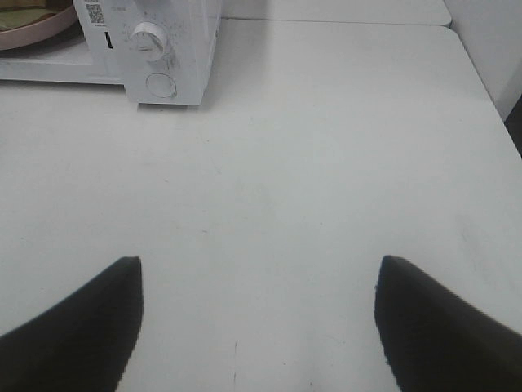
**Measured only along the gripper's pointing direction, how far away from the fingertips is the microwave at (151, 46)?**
36.1 centimeters

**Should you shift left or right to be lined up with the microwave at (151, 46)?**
left

